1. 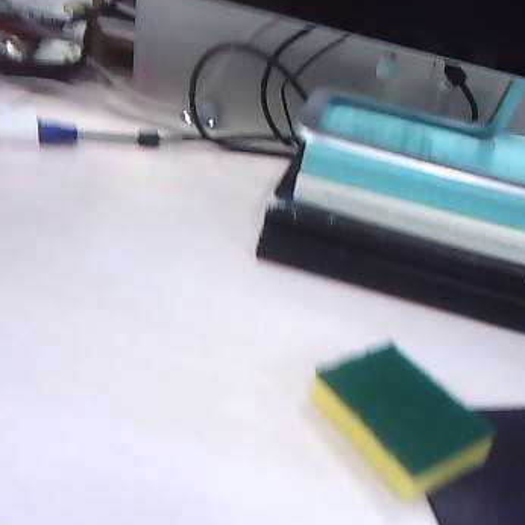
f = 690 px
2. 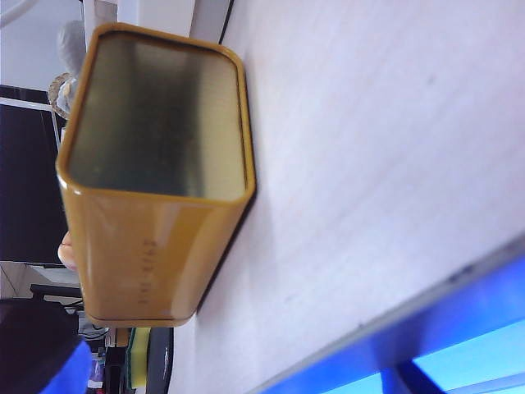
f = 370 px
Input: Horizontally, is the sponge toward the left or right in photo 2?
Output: left
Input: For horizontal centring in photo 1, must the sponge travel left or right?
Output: left
